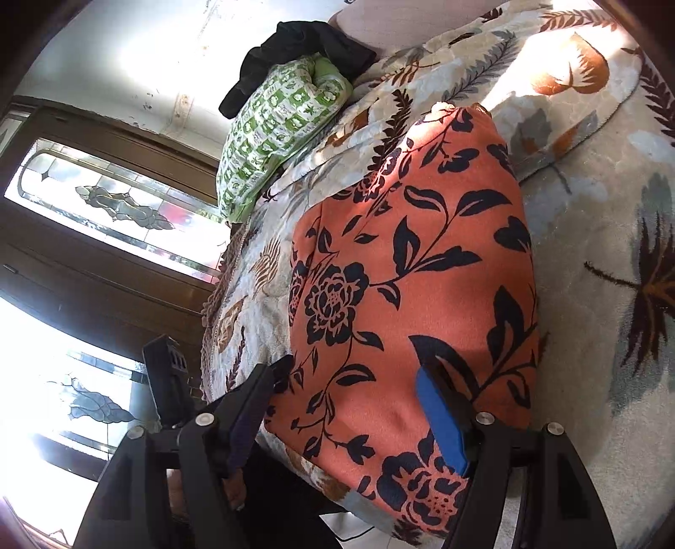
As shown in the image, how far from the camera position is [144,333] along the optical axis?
826mm

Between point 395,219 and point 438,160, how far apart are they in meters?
0.06

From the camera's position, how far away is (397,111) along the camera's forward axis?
1.074ft

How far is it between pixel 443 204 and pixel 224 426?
0.16 meters

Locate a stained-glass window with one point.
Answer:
[110, 202]

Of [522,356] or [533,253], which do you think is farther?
[533,253]

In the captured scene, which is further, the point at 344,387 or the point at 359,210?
the point at 359,210

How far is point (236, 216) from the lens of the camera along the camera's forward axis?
0.68m

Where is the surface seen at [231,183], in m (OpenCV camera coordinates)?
(-0.290, -0.298, 0.586)

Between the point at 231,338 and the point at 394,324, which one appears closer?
the point at 394,324

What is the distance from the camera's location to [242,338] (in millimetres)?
452

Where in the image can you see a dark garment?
(295, 46)

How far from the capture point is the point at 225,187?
603 mm

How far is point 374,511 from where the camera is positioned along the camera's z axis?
0.549 ft

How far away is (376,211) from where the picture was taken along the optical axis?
19.6 cm

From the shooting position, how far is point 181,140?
0.92m

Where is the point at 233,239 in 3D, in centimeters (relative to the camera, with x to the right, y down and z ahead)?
(-34.5, -18.6, 75.7)

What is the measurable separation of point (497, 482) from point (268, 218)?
641mm

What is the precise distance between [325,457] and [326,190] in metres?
0.38
